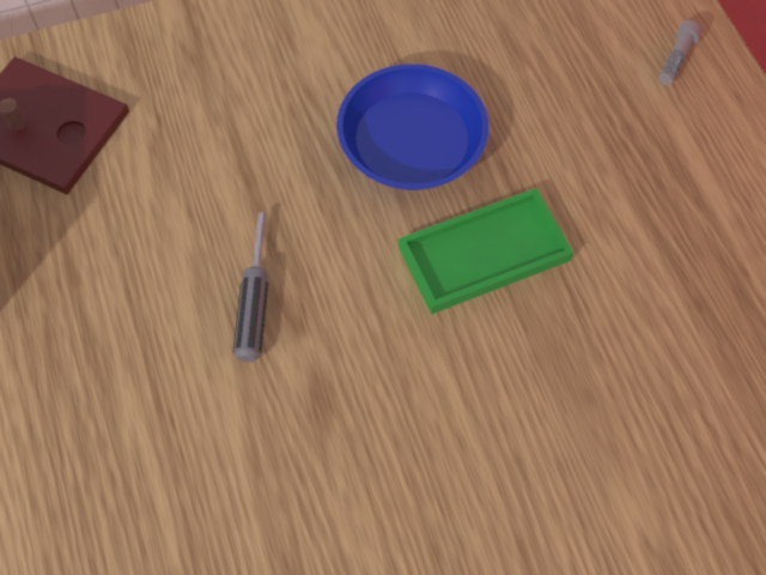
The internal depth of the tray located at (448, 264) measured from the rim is 8 millimetres.
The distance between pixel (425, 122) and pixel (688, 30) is 226 millimetres.
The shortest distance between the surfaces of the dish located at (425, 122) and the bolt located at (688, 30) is 145 millimetres.
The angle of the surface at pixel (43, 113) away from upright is 90 degrees.
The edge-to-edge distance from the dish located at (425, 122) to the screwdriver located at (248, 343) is 73 millimetres.
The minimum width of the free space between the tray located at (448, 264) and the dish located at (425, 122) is 26 millimetres.
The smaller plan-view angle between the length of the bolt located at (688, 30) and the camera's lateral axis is 62 degrees.
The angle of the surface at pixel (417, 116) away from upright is 90 degrees.
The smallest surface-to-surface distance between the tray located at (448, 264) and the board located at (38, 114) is 239 millimetres.
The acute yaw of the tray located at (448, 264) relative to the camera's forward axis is 67 degrees.
